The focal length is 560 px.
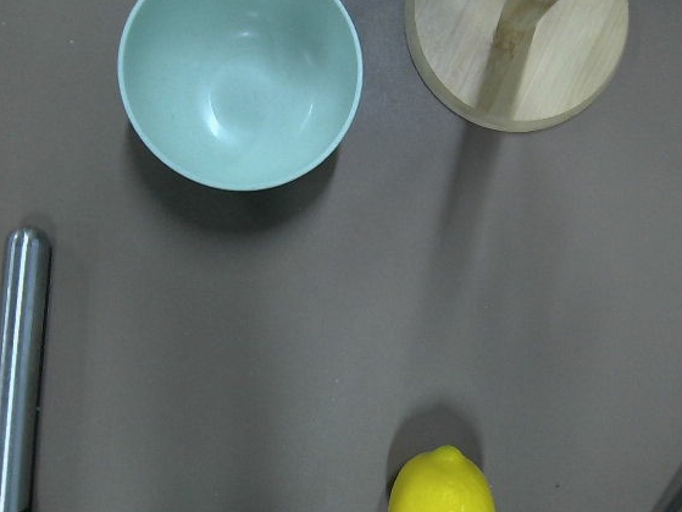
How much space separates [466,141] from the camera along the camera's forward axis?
0.377 m

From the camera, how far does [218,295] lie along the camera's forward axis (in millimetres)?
368

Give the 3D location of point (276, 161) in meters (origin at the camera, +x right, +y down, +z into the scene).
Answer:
(-0.039, -0.057, 0.345)

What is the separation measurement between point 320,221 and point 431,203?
0.075 metres

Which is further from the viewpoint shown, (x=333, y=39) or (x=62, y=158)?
(x=62, y=158)

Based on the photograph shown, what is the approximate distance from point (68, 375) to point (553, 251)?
328mm

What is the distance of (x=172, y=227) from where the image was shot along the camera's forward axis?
1.204 ft

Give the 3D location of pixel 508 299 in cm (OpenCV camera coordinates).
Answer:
(11.2, 3.0, 37.7)

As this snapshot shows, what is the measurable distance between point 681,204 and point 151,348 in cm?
36.9

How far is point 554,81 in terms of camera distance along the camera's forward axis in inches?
14.51

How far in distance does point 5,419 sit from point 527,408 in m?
0.331

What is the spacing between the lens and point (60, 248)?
364 millimetres

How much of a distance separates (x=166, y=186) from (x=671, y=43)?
0.356 metres

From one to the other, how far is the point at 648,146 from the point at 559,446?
0.700 feet

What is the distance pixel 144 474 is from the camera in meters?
0.365

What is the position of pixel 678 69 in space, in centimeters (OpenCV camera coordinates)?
(23.3, -12.9, 38.4)

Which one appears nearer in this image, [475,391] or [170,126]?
[170,126]

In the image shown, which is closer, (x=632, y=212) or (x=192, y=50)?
(x=192, y=50)

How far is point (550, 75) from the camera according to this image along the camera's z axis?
368 mm

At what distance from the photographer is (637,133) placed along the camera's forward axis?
1.255 ft

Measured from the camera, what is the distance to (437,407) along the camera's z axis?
1.227ft
